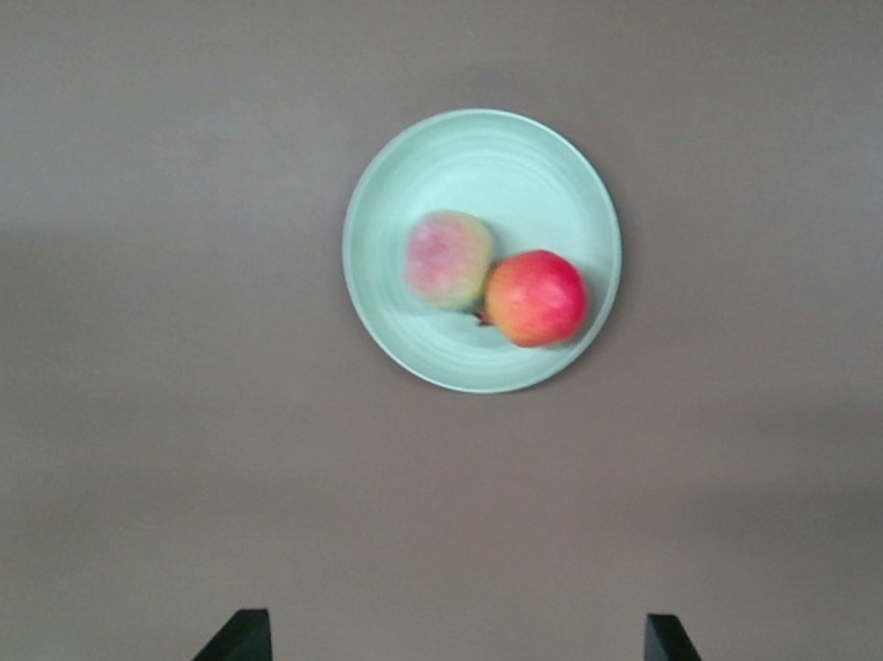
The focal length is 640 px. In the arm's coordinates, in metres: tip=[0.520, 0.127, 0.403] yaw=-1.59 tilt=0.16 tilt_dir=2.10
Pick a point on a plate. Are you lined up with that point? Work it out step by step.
Plate: at (470, 158)
Spot straight below the gripper: (551, 377)
Error right in the image ≈ -0.068 m
Error up in the image ≈ 0.181 m
Image right, in the arm's axes = (cos(yaw), sin(yaw)) = (cos(-1.59), sin(-1.59)) = (-0.019, -1.000)
Image up, in the arm's axes = (-sin(yaw), cos(yaw)) = (1.000, -0.019)
Move = error right * image right + error up * image up = -0.068 * (-0.019, -1.000) + 0.181 * (1.000, -0.019) = (0.182, 0.065) m
New position = tip + move = (0.520, 0.127) + (0.182, 0.065) = (0.702, 0.192) m
Distance to move = sqrt(0.182^2 + 0.065^2) = 0.193 m
Lined up (within 0.02 m)? 0.193 >= 0.02, so no
